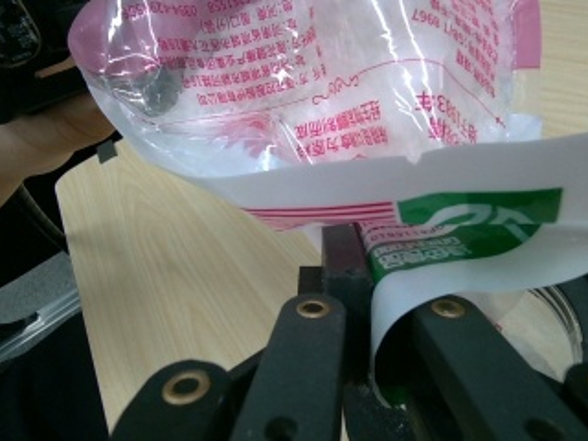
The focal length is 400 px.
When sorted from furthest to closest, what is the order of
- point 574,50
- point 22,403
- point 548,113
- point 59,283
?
point 59,283
point 22,403
point 574,50
point 548,113

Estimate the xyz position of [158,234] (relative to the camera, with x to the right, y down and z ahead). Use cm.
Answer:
(-10.8, 1.1, 32.9)

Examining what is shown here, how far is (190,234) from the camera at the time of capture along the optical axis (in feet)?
1.033

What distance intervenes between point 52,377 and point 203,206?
0.654 ft

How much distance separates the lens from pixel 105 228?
36.0cm

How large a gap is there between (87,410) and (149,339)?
13.0 centimetres

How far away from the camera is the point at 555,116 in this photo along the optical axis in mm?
268

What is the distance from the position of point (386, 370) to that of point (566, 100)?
0.292 metres

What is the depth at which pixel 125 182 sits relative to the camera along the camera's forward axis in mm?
407

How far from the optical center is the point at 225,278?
27.0 cm

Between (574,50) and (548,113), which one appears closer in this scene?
(548,113)

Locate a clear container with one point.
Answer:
[565, 305]

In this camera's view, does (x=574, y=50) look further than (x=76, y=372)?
No

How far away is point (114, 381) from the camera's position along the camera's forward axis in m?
0.241

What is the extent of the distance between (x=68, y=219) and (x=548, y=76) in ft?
1.444

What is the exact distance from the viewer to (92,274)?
32.0 centimetres

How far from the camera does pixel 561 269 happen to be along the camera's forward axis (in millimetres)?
78

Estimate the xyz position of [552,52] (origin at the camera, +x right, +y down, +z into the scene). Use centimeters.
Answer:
(21.8, -14.2, 32.1)
